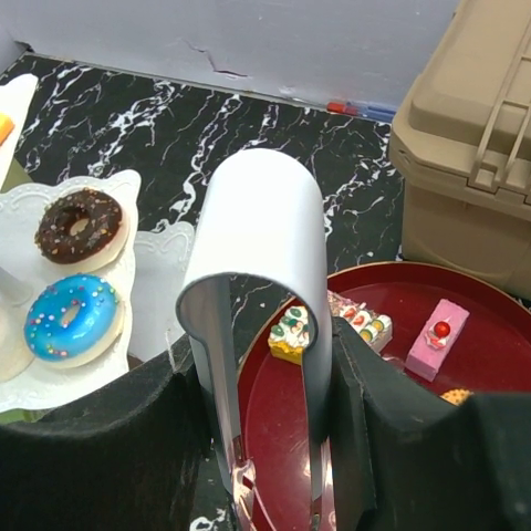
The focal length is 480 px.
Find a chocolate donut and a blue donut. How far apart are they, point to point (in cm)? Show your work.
Chocolate donut: pixel (70, 242), depth ≈ 34.4 cm
Blue donut: pixel (70, 318), depth ≈ 32.0 cm
Difference across the image ≈ 5.3 cm
Depth difference = 34.4 - 32.0 = 2.4 cm
Total distance = √(difference across the image² + depth difference²) = √(5.3² + 2.4²) = 5.8 cm
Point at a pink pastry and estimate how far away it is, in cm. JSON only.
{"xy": [444, 325], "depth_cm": 41.1}
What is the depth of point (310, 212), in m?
0.07
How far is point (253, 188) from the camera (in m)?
0.07
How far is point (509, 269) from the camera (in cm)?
42.7
